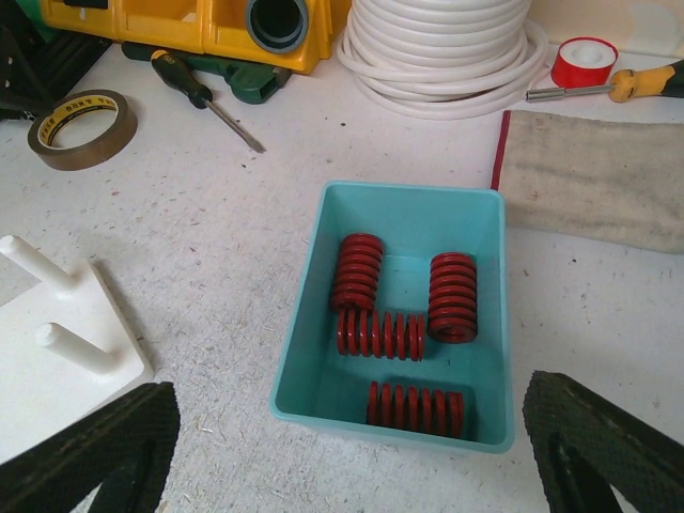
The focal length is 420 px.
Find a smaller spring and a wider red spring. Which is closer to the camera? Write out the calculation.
Smaller spring: pixel (359, 259), depth ≈ 27.4 cm
Wider red spring: pixel (417, 410), depth ≈ 22.3 cm
Comparison: 22.3 < 27.4
Closer: wider red spring
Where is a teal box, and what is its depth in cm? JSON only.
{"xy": [322, 385], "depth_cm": 25.9}
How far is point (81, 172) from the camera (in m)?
0.394
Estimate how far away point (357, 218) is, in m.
0.278
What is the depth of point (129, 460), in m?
0.082
